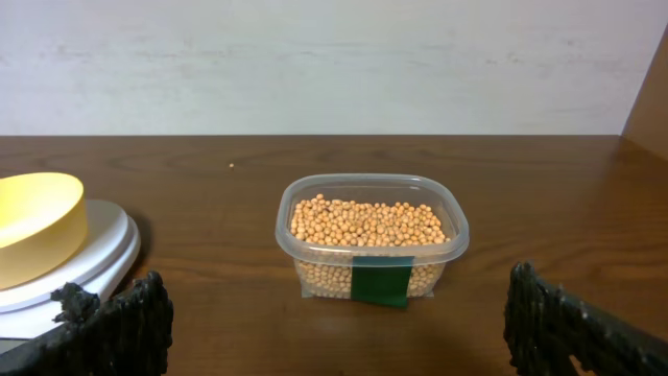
Q1. Along the image's horizontal axis, which side of the jaws does the pale yellow bowl at <43, 203> fall on?
A1. Left

Q2. The pale yellow bowl at <43, 203> won't move. To reach it, does the white scale at <96, 269> go up or down in the image?
A2. Up

Q3. Tell me if the gripper is on the right or left side of the white scale at <96, 269> as shown in the photo.
A3. Right

